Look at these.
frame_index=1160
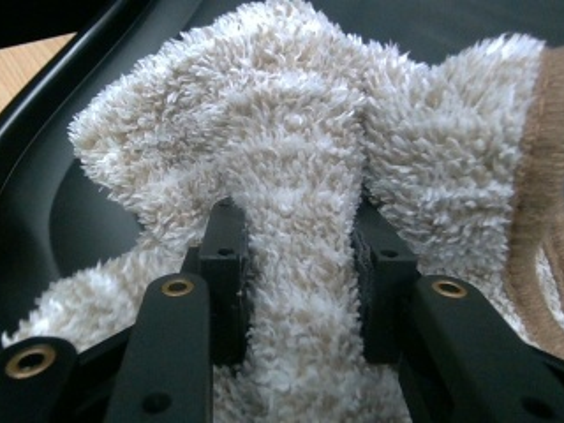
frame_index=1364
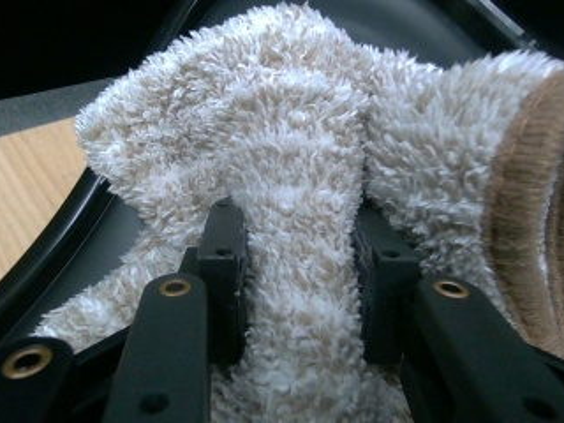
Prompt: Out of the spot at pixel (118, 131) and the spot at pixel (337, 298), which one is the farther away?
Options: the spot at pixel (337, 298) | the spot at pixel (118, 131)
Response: the spot at pixel (118, 131)

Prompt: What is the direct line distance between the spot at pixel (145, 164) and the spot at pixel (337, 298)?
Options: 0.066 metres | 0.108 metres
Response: 0.066 metres

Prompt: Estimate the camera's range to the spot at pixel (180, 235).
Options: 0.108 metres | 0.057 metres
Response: 0.108 metres

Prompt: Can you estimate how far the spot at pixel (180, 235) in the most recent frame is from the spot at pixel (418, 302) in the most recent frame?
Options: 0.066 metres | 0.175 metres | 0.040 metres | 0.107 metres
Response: 0.066 metres

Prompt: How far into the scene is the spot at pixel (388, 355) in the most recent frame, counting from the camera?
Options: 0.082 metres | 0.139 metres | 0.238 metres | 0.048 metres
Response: 0.082 metres

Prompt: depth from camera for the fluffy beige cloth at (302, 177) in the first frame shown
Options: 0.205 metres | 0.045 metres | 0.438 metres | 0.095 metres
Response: 0.095 metres

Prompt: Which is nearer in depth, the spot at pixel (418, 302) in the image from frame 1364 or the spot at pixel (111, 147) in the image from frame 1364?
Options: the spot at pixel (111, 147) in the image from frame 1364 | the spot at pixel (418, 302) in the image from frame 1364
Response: the spot at pixel (418, 302) in the image from frame 1364

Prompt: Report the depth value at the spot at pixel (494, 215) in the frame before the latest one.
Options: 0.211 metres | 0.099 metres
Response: 0.099 metres

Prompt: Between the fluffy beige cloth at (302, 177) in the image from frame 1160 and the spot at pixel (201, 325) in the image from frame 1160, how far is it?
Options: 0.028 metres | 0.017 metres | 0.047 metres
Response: 0.047 metres

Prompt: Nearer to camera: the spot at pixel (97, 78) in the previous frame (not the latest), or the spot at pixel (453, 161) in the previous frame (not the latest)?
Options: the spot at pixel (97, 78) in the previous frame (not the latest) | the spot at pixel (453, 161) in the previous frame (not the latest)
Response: the spot at pixel (453, 161) in the previous frame (not the latest)

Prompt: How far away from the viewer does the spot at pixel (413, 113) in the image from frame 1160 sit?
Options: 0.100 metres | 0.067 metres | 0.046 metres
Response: 0.100 metres

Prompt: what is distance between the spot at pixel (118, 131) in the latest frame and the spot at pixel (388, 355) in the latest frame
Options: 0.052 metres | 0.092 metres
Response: 0.092 metres

